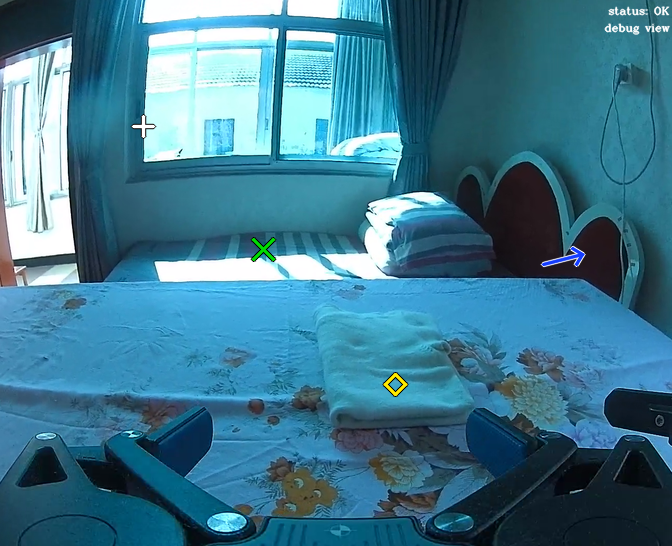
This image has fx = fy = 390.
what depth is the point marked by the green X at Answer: 6.9 feet.
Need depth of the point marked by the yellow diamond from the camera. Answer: 1.6 feet.
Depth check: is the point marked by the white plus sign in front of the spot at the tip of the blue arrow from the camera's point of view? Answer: No.
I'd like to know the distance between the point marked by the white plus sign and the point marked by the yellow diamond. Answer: 7.6 feet.
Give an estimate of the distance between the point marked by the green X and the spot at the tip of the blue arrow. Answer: 5.2 feet.
